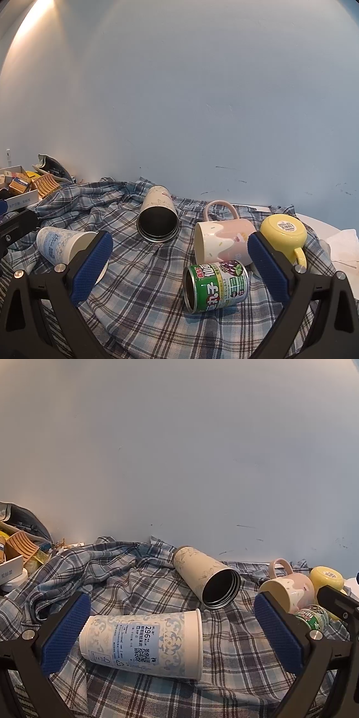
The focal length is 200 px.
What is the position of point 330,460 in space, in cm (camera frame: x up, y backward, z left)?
(27.1, -49.8, -53.4)

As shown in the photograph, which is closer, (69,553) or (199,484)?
(69,553)

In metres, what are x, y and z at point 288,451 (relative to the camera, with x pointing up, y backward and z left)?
(0.263, -0.489, -0.336)

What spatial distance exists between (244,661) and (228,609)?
4.75 inches

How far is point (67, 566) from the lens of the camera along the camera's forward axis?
0.996ft

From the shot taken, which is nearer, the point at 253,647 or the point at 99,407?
the point at 253,647

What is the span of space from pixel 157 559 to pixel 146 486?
193 mm

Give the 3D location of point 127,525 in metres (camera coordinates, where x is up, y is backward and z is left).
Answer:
(0.035, -0.536, 0.145)

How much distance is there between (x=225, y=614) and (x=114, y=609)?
0.20 m

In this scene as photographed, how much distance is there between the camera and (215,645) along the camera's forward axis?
0.837 feet

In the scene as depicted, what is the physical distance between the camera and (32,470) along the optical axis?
0.46m

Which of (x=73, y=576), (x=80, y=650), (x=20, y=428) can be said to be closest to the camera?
(x=80, y=650)

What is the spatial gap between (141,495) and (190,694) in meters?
0.46

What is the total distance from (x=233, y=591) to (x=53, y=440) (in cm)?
62.3

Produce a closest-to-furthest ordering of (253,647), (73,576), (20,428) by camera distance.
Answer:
(253,647) < (73,576) < (20,428)

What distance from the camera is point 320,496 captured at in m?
0.54

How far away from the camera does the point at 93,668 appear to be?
0.19 metres

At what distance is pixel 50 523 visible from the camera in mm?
514

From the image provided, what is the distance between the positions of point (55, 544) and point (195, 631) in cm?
50.6

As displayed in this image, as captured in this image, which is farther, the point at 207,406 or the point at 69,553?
the point at 207,406

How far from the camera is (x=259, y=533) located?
0.56 m

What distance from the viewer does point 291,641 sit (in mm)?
66

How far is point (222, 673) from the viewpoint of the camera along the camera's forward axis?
207 millimetres
